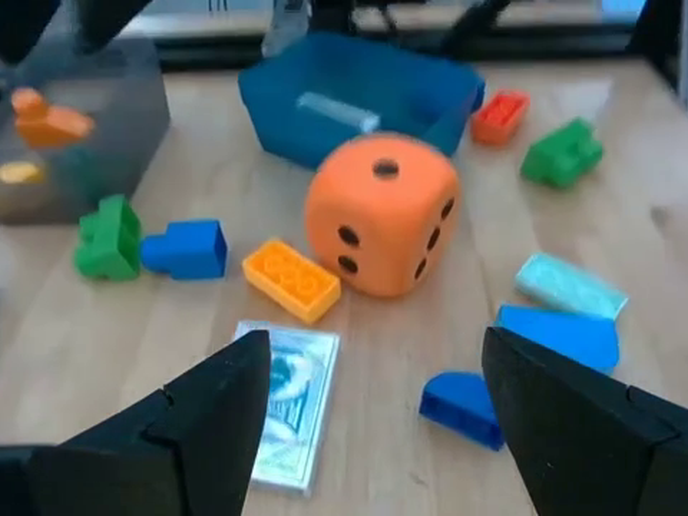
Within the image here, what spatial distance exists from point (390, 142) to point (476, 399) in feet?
0.557

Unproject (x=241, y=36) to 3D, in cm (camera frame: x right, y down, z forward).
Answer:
(-13.1, -28.1, 58.6)

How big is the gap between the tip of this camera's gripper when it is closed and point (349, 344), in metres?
0.195

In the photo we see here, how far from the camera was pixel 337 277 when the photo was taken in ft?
1.064

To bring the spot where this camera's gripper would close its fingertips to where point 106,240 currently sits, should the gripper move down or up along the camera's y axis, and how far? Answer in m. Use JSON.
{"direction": "up", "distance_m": 0.033}

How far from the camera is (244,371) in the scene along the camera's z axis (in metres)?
0.084

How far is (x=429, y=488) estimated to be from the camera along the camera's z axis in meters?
0.242

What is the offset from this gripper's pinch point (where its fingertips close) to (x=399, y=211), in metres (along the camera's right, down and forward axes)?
(0.025, -0.047, 0.160)

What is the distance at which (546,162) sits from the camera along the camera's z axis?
385 millimetres

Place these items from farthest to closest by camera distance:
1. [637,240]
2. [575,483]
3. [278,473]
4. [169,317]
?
1. [637,240]
2. [169,317]
3. [278,473]
4. [575,483]

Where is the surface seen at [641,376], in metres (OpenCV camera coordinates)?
(0.178, 0.071, 0.280)

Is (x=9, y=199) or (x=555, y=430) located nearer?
(x=555, y=430)

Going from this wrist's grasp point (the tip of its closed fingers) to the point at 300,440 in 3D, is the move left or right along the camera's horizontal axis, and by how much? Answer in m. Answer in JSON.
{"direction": "left", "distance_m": 0.030}

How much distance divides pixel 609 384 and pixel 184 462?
0.066 meters

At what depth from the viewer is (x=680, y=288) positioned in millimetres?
322

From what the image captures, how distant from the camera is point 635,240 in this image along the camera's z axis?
354 mm

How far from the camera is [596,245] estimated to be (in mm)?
352

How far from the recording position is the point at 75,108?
1.647ft

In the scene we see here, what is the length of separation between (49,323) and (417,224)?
26.5 centimetres

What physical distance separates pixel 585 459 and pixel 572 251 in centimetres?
31.0

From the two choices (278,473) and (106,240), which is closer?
(278,473)

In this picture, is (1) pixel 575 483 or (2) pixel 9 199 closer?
(1) pixel 575 483

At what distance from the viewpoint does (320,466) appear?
0.250 m

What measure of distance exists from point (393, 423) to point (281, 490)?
2.82 inches

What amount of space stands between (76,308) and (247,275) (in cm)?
12.8

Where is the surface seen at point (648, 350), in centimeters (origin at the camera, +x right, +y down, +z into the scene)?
(18.9, 5.8, 29.1)

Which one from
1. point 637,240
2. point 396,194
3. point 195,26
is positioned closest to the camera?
point 396,194
